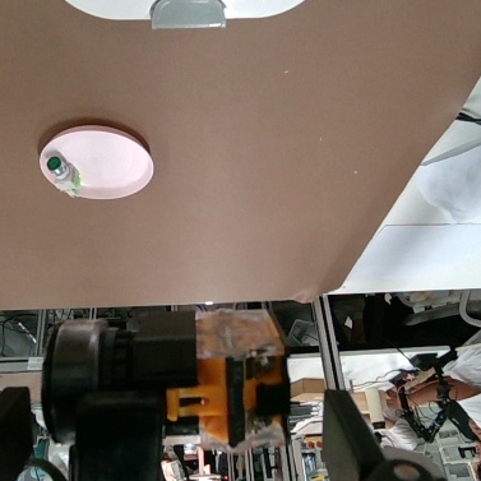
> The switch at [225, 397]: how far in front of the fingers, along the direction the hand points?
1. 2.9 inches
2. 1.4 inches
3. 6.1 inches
2.
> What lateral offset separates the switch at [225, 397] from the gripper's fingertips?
Right by 0.7 inches
